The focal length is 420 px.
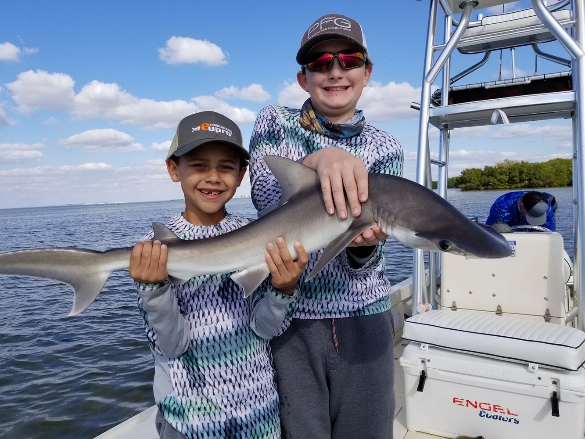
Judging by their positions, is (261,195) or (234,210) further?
(234,210)

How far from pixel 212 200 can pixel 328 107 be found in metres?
0.80

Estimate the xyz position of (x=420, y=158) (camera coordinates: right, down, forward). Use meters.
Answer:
(1.44, -0.69, 4.70)

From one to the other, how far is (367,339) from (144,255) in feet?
3.90

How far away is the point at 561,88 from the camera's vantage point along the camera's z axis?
15.4 feet

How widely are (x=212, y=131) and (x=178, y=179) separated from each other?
0.37 meters

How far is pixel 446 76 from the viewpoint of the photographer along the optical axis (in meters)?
5.47

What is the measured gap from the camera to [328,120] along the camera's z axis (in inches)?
88.7

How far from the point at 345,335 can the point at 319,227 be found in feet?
2.14

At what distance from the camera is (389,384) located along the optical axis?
7.38 feet

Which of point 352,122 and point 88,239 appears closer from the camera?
point 352,122

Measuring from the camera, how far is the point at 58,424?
22.3ft

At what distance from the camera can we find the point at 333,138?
2266mm

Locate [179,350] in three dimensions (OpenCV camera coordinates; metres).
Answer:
(-0.54, 0.63, 2.01)

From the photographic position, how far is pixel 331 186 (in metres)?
1.78

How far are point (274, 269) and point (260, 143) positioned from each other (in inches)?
28.9

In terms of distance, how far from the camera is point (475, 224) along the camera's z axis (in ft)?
5.60

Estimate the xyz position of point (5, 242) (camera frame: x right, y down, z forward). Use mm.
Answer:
(-22071, 1735, 32062)

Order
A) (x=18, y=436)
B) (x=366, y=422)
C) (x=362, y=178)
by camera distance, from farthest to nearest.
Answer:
(x=18, y=436) → (x=366, y=422) → (x=362, y=178)

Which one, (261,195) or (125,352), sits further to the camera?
(125,352)

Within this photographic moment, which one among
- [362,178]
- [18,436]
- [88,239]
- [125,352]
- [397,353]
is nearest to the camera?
[362,178]

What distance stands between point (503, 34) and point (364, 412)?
4474 mm

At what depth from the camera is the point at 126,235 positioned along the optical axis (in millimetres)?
31750
